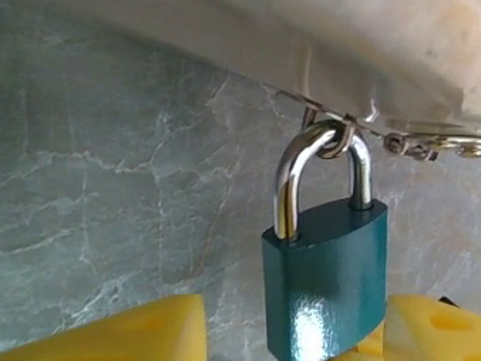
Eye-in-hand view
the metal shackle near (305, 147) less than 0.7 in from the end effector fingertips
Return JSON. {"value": false}
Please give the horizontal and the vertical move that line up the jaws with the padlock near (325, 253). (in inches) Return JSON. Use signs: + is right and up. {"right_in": 0.2, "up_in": 0.4}
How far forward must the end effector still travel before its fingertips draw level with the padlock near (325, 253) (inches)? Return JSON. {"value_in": 0.2}
